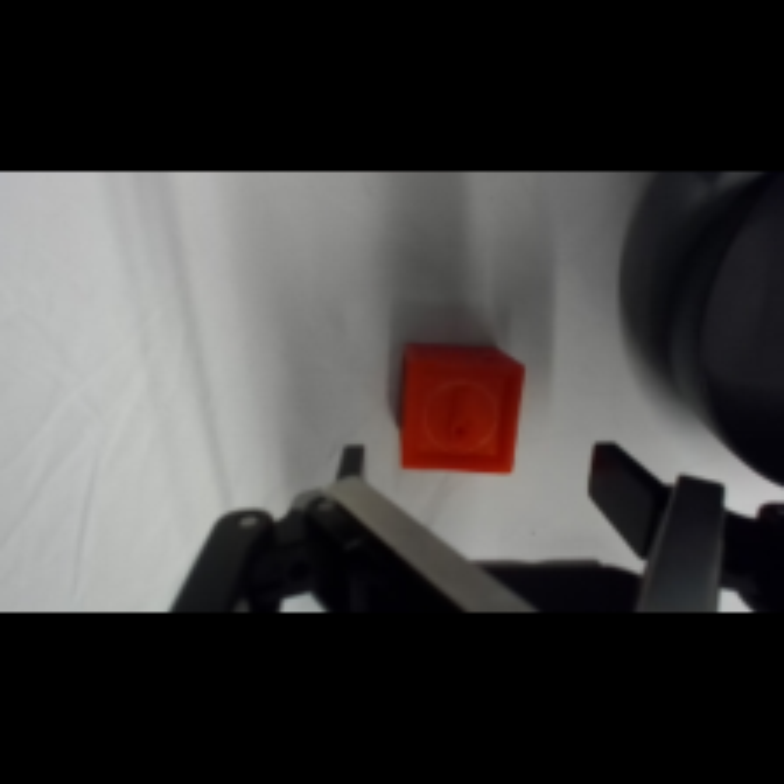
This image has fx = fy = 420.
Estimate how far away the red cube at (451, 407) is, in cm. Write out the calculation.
Real size ~ 5.8 cm
Opposite edges: (399, 404), (517, 412)
Apparent size = sqrt((517 - 399)**2 + (412 - 404)**2) = 118 px
Depth = focal length * real size / apparent size = 420 * 5.8 / 118 = 20.6 cm
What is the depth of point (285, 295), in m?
0.236
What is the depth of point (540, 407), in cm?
25.4
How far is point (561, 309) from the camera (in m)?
0.240
